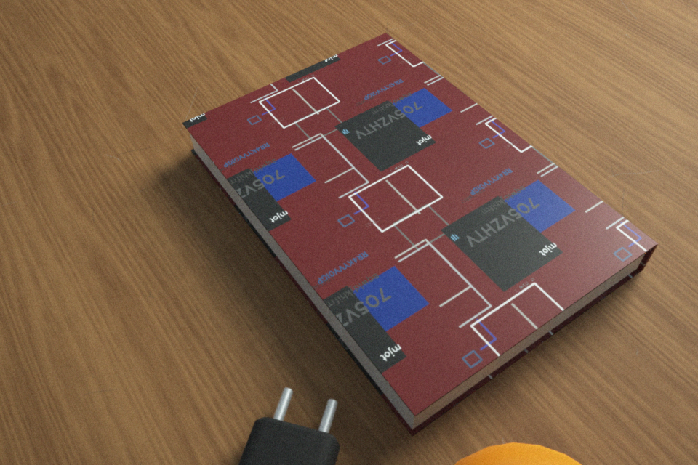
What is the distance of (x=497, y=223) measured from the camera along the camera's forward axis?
0.958ft

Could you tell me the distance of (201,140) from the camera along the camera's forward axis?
0.333m

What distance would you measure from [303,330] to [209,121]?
0.132 m

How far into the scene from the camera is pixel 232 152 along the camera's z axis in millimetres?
327

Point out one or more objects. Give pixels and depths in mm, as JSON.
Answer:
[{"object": "book", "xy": [414, 221], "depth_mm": 294}]

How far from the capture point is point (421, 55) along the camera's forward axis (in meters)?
0.408

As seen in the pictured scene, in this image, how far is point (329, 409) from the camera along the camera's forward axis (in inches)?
9.86

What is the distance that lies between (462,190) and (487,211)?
0.017 metres

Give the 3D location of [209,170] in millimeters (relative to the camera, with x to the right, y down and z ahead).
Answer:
(-77, -34, 348)

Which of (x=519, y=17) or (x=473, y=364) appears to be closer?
(x=473, y=364)

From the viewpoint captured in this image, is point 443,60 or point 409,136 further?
point 443,60

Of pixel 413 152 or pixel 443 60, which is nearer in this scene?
pixel 413 152

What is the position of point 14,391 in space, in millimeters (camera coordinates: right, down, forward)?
(-144, 68, 270)

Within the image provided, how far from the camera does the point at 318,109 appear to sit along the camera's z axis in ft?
1.135

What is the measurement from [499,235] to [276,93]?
15.2 centimetres

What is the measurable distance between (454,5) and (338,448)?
0.326 m

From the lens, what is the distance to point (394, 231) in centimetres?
29.1

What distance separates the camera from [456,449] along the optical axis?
249 millimetres
